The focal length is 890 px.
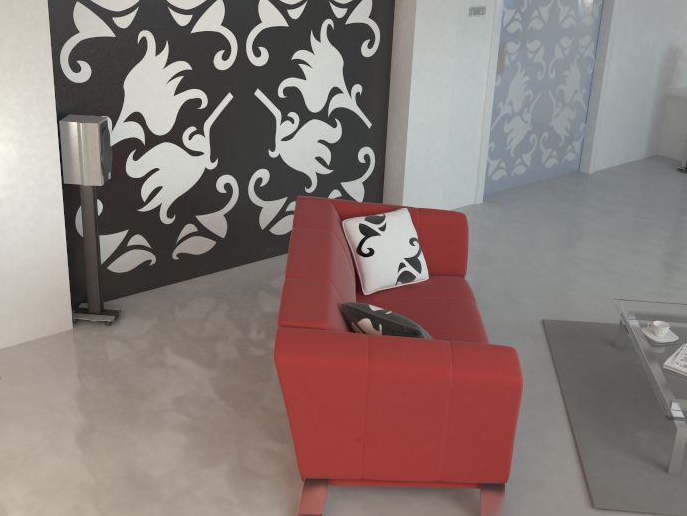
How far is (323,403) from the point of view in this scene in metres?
3.29

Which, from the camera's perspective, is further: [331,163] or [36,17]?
[331,163]

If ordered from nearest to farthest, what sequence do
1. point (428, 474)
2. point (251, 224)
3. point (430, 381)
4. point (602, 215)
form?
point (430, 381) < point (428, 474) < point (251, 224) < point (602, 215)

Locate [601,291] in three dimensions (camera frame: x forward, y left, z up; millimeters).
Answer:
(5513, -1621, -211)

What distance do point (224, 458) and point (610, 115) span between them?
5.44 meters

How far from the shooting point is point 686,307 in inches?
183

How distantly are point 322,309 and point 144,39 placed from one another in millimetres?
2098

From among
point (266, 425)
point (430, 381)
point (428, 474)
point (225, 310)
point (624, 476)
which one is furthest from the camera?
point (225, 310)

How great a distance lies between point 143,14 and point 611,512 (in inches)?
131

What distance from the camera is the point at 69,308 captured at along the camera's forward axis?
474cm

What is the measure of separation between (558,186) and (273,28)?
329 centimetres

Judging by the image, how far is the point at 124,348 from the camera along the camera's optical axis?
4.62m

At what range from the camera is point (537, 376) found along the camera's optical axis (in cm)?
450

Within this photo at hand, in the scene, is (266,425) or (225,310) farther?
(225,310)

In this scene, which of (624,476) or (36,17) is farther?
(36,17)

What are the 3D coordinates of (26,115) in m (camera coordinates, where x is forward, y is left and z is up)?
(4.26, 1.50, 0.68)

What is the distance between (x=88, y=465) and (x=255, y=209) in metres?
2.26

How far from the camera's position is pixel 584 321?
5108 mm

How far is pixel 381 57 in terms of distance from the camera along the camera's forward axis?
19.2ft

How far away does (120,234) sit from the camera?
16.5ft

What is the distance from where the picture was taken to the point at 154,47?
4.78m

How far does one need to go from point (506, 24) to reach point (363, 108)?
158cm

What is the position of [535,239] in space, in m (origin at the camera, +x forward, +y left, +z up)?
(6.31, -1.38, 0.13)
